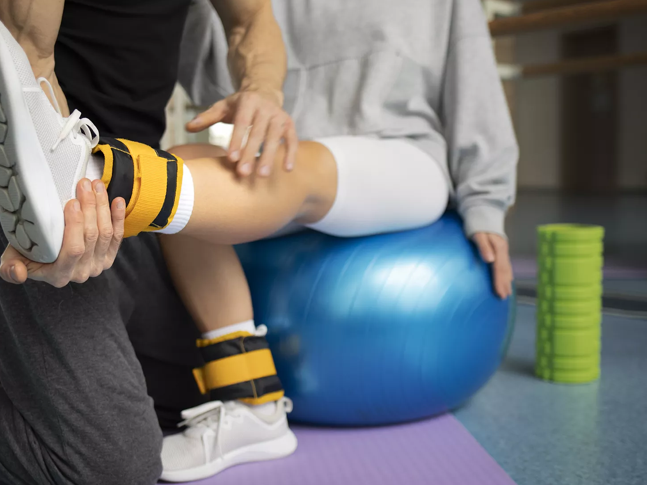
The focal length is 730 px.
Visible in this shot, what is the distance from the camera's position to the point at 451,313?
122 centimetres

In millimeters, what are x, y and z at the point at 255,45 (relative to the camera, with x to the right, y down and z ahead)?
(-109, -313, 1154)

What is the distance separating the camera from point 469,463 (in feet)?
3.65

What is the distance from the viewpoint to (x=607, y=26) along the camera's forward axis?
7.84 meters

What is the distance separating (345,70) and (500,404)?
0.71 metres

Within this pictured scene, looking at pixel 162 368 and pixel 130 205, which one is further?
pixel 162 368

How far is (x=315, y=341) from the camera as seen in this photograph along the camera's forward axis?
119cm

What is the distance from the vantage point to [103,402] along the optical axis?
0.91 m

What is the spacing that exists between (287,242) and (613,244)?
2738mm

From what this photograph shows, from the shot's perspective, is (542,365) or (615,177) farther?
(615,177)

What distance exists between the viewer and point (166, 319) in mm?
1210

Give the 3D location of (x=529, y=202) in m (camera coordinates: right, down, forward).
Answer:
(1.85, -0.37, 6.57)

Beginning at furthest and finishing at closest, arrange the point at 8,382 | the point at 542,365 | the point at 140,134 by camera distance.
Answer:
the point at 542,365 → the point at 140,134 → the point at 8,382

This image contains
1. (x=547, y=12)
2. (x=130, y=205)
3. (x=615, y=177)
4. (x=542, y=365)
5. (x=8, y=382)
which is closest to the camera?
(x=130, y=205)

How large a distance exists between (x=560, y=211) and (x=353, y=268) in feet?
14.4

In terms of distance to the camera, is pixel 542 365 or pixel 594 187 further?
pixel 594 187

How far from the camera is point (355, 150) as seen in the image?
3.64 ft

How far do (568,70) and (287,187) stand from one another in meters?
2.19

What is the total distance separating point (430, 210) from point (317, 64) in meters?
0.39

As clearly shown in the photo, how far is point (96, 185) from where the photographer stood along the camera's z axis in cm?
73

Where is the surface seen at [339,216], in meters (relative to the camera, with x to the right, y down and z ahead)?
(0.02, -0.04, 1.12)

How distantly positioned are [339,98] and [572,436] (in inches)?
28.8

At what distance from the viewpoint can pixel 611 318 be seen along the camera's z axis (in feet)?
7.02
